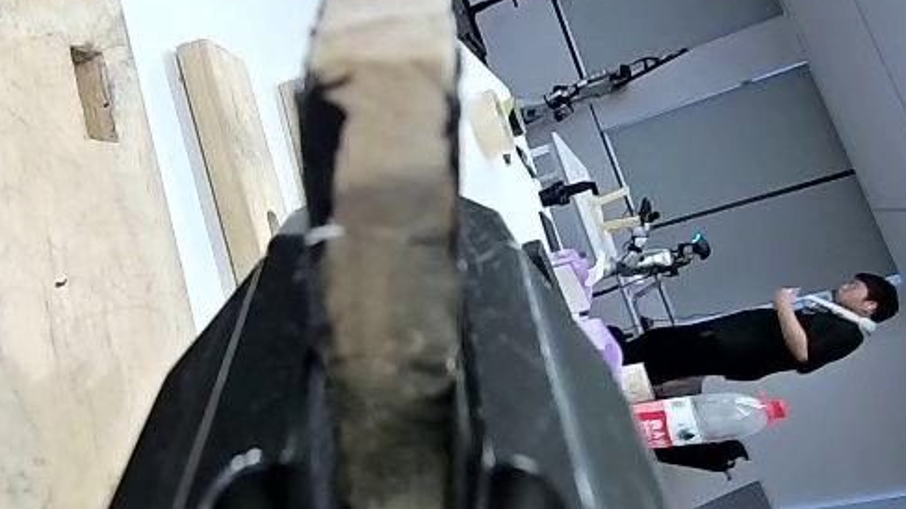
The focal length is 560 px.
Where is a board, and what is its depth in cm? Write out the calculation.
Location: (238, 166)
Edges: (205, 164), (268, 147)
Apparent size = √((268 − 205)² + (164 − 147)²) = 65 px
Physical size ≈ 3.5 cm
Depth = focal length × physical size ÷ apparent size = 560 × 3.5 ÷ 65 = 30.2 cm
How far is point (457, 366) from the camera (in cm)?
6.1
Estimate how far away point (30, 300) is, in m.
0.16
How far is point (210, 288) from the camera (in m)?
0.26
